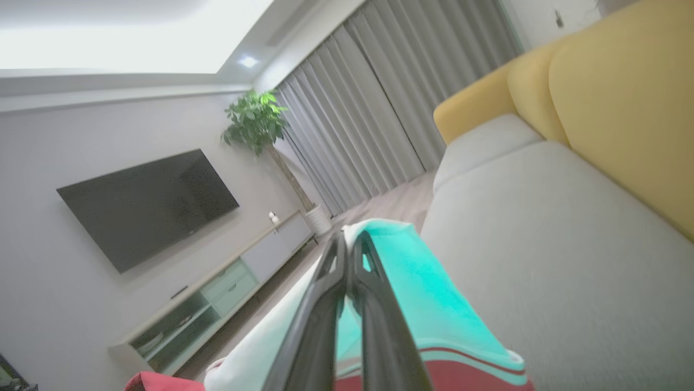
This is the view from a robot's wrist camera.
How much is the width of the television at 146,206? Answer in feet. Tell me briefly.
2.4 ft wide.
How long is the television at 146,206? Answer in feet. Tell me briefly.
4.0 ft or so.
Which object has the greater depth, the low cabinet at 217,298 or the seat at 553,238? Tell me briefly.
The low cabinet is farther.
What's the z-distance of the potted plant at 255,119 from the camera? Answer in feet. Tell me briefly.
Roughly 10.6 ft.
Could you estimate how far the television at 146,206 is from the camera? Answer in feet. Tell me briefly.
I'd estimate 7.2 ft.
